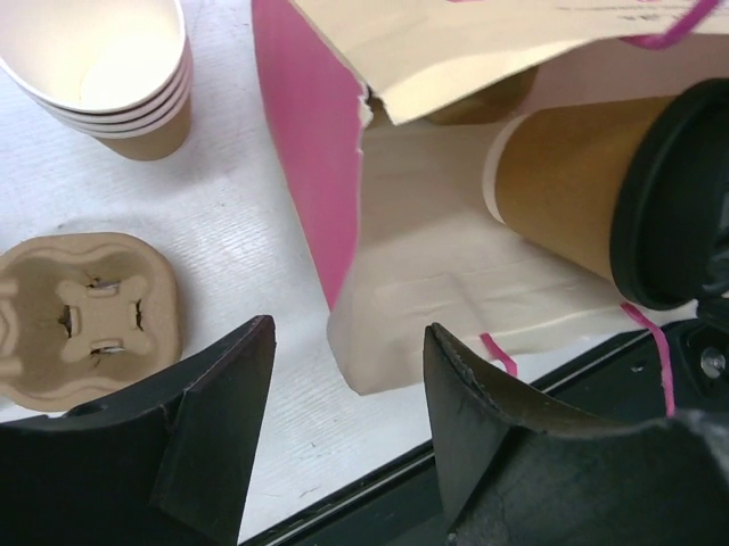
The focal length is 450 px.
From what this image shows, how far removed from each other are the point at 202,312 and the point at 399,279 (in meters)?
0.183

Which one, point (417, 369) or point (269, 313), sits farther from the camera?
point (269, 313)

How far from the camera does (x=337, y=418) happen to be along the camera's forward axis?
1.176 ft

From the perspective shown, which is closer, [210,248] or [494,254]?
[494,254]

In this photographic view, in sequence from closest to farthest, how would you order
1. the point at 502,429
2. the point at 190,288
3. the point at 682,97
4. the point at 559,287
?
the point at 502,429
the point at 682,97
the point at 559,287
the point at 190,288

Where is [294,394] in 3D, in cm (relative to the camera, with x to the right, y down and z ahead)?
(-5.3, 9.1, 35.1)

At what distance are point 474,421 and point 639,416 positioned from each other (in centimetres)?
43.7

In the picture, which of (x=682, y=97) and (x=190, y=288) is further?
(x=190, y=288)

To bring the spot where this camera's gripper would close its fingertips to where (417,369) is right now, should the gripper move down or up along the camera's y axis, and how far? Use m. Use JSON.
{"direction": "down", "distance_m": 0.020}

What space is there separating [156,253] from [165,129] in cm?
7.7

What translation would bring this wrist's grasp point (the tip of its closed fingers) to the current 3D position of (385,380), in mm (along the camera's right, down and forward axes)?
(15, 25, 34)

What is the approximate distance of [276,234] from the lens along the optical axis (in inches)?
13.96

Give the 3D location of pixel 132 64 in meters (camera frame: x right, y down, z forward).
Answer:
(-0.153, -0.142, 0.294)

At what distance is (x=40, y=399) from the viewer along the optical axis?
26.0 cm

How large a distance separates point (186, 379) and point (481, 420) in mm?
59

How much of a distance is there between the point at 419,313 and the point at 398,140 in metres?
0.126

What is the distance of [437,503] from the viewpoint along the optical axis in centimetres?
37.3

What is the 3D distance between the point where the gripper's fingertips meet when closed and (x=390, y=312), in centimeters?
6.2

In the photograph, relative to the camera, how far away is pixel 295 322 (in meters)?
0.354

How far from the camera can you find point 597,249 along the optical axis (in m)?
0.170

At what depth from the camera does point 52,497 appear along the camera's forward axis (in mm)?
51

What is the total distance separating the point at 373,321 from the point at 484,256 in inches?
2.81

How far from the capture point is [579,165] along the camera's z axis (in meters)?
0.171

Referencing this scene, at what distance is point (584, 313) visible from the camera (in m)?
0.204

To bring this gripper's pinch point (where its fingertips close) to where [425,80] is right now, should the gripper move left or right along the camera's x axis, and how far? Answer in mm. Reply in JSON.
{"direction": "right", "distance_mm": 20}

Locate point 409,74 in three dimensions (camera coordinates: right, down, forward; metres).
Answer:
(0.011, -0.048, 0.105)

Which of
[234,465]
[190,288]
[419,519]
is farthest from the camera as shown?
[419,519]
